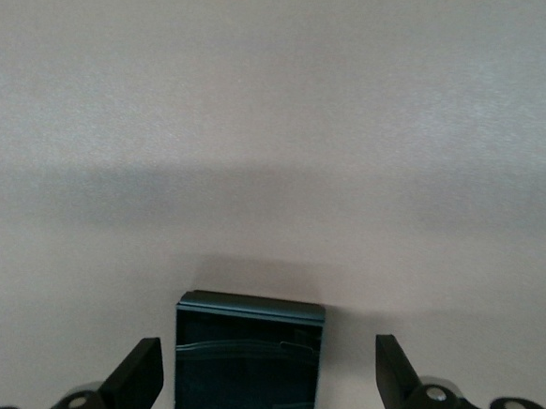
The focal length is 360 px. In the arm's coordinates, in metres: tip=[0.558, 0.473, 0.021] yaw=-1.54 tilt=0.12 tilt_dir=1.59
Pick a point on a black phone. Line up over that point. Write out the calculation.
Black phone: at (249, 369)
Going straight down, the gripper lands at: (270, 340)
Gap right in the image ~ -0.010 m
Gap up in the image ~ -0.015 m
Image right, in the arm's axes = (cos(yaw), sin(yaw)) = (cos(-1.54), sin(-1.54)) = (0.031, -1.000)
Image up, in the arm's axes = (-sin(yaw), cos(yaw)) = (1.000, 0.031)
Move = gap right * image right + gap up * image up = -0.010 * (0.031, -1.000) + (-0.015) * (1.000, 0.031) = (-0.015, 0.010) m
Target = tip + move = (0.558, 0.473) + (-0.015, 0.010) = (0.543, 0.483) m
Length of the move = sqrt((-0.015)**2 + 0.010**2) = 0.018 m
Already lined up (within 0.02 m)? 0.018 < 0.02, so yes
